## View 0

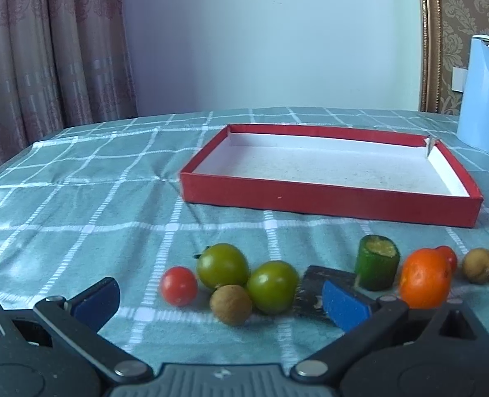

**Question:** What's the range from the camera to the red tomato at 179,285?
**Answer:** about 19.1 cm

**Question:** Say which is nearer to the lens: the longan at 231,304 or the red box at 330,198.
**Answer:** the longan

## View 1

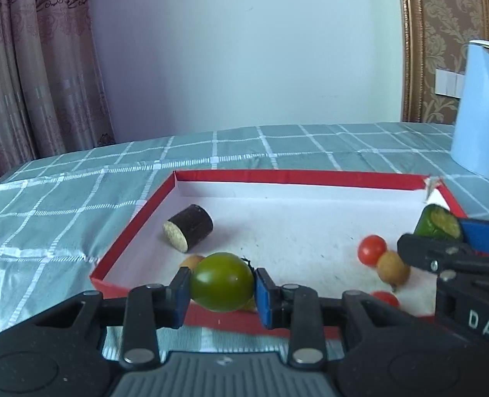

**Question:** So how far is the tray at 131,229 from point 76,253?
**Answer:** about 7.7 cm

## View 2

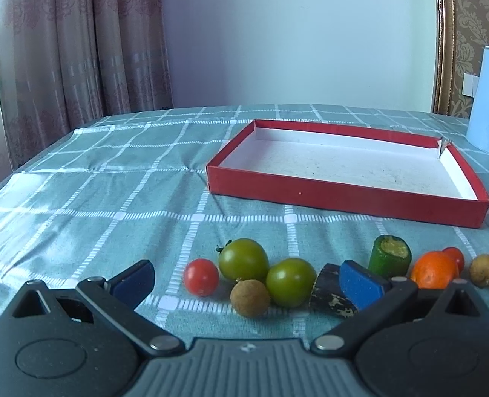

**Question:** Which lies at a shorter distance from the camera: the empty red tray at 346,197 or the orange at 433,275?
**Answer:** the orange

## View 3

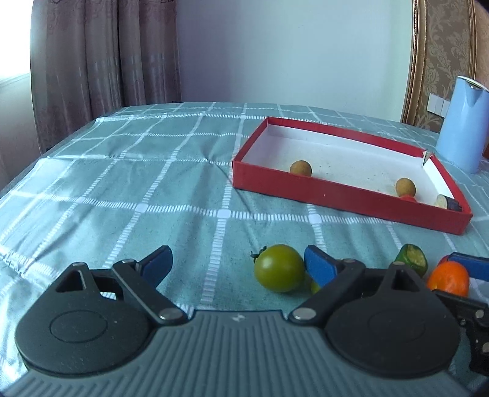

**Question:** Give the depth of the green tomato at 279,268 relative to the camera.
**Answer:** about 14.0 cm

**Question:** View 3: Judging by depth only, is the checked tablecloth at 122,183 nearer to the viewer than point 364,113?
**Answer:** yep

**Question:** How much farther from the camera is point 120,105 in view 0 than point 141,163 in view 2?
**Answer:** 90.1 cm

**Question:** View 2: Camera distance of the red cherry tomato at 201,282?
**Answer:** about 18.5 cm

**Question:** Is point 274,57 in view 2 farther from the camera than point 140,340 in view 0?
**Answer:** yep

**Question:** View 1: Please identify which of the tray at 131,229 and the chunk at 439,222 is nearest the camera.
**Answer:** the chunk

